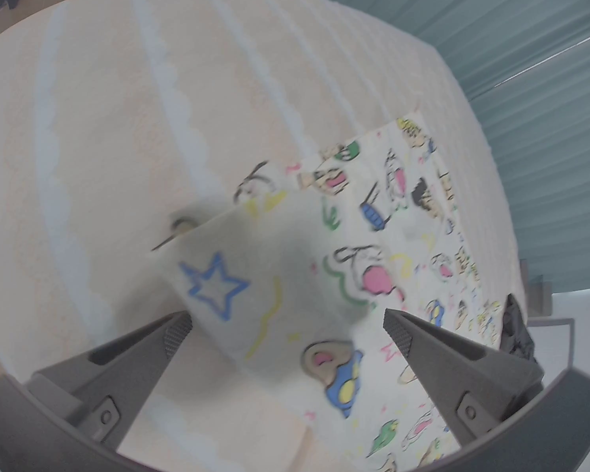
Tell me which of the point at (444, 192) and the point at (303, 102) is more distant from the lens.
the point at (444, 192)
Along the viewing direction, how far away is the point at (178, 117)?
0.096 metres
Where along the depth axis is the point at (257, 182), counting from the camera?
0.117 metres
Need depth of the point at (437, 279) from the camera.
0.216 metres
How far is the point at (124, 64) away from the point at (287, 102)?
0.121 metres
Quick check: how far is the point at (257, 182) from the point at (303, 102)?
0.088 metres
Which is farther from the spot the photo was taken from, the point at (124, 64) or the point at (287, 102)?
the point at (287, 102)
